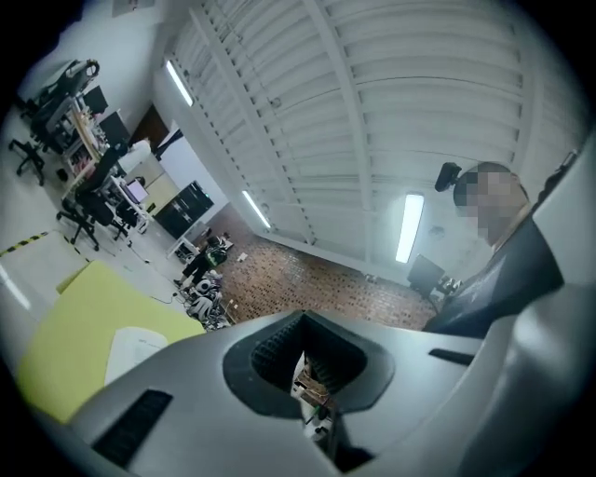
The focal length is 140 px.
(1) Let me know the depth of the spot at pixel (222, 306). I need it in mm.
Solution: About 3276 millimetres
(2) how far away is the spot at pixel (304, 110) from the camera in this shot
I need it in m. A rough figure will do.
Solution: About 1.42 metres
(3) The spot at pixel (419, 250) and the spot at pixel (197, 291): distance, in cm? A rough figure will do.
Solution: About 484 centimetres
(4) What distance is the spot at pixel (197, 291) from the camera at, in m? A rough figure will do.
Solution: About 2.98 metres
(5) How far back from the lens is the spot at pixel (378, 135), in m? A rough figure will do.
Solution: About 1.24 metres
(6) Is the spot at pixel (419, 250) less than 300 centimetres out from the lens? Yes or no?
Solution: Yes
